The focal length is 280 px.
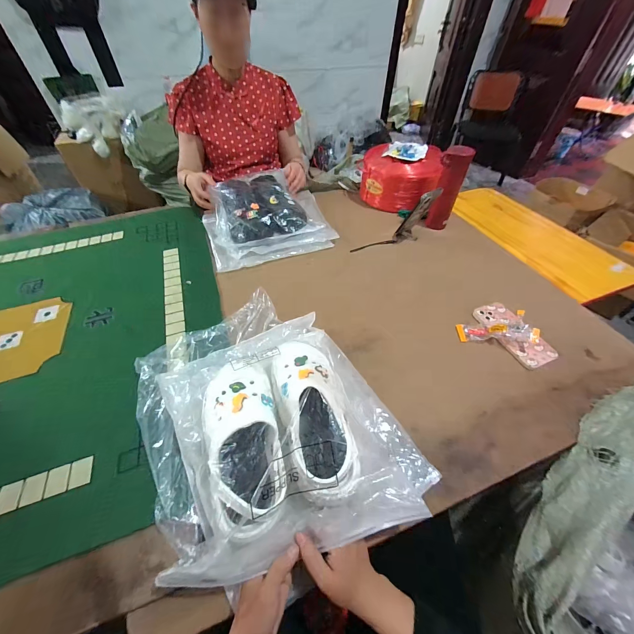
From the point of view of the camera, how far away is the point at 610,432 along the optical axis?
1.463ft

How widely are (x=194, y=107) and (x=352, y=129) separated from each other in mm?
1519

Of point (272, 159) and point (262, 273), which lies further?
point (272, 159)

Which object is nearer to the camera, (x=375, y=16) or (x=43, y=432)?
(x=43, y=432)

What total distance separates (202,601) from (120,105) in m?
2.370

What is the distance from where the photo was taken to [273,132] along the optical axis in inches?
38.59

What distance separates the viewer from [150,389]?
49.3 centimetres

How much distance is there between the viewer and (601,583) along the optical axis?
0.413m

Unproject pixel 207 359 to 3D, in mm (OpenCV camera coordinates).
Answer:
(-204, 80, 520)

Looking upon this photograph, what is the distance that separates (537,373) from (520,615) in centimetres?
36.2

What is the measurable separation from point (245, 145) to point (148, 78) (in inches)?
54.71

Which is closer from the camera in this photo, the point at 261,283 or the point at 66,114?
the point at 261,283

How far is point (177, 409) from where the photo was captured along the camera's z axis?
42.0cm

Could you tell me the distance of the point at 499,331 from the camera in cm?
55.6

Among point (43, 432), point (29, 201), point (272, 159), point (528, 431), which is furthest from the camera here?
point (29, 201)

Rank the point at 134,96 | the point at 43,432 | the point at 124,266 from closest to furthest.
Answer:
the point at 43,432 → the point at 124,266 → the point at 134,96

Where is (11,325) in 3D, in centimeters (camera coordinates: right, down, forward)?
(-63.0, 1.7, 57.3)

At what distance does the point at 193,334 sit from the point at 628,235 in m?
1.982

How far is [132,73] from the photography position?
1686 mm

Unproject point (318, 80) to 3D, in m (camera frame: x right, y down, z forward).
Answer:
(0.012, -1.632, 1.921)

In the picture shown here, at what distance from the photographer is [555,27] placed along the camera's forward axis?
5.507 ft

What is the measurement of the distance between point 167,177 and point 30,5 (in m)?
0.994

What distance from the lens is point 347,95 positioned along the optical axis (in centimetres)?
198.3
